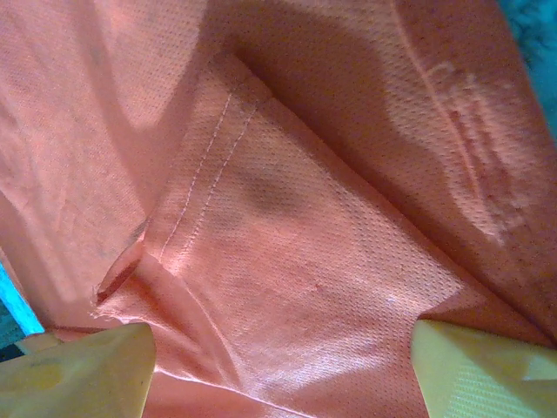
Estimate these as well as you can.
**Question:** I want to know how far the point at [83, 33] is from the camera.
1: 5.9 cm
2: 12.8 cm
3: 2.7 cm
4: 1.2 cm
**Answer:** 2: 12.8 cm

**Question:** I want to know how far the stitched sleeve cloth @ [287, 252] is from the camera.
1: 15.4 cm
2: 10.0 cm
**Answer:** 2: 10.0 cm

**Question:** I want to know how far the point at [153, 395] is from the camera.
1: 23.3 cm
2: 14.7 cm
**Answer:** 1: 23.3 cm

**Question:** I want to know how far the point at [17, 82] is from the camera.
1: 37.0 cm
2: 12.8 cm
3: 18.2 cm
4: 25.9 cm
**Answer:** 3: 18.2 cm

